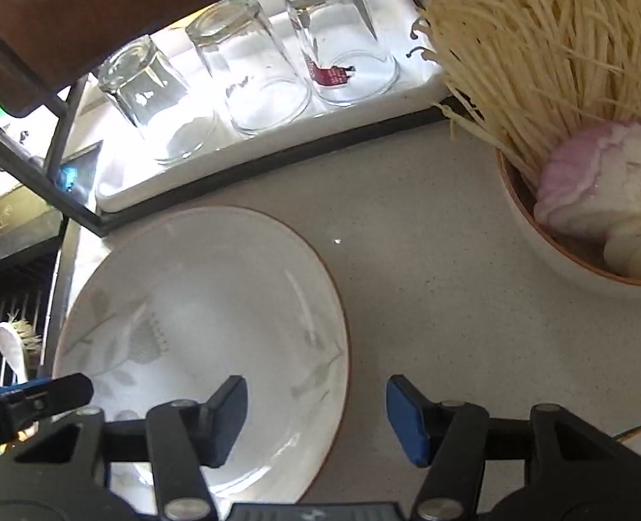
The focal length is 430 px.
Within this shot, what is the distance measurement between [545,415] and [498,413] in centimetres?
10.9

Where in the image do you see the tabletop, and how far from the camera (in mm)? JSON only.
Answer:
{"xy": [425, 249], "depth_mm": 225}

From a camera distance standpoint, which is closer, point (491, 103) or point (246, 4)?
point (491, 103)

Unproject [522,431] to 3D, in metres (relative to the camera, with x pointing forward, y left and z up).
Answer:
(0.081, -0.044, -0.037)

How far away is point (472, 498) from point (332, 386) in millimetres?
126

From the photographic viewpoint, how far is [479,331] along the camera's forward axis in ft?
0.651

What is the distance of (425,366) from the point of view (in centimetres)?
19.9

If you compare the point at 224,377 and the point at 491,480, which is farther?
the point at 224,377

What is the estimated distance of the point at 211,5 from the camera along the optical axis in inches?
9.63

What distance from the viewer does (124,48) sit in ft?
0.844

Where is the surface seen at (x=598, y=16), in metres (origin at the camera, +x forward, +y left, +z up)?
(0.121, -0.107, 0.096)

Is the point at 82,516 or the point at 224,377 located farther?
the point at 224,377

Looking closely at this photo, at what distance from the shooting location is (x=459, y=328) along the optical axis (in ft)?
0.662

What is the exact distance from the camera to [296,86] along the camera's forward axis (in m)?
0.286

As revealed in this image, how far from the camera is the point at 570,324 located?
0.185 metres

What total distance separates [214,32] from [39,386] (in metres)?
0.232

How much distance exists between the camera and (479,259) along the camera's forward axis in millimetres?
214

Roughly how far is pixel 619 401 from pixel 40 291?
0.499 metres
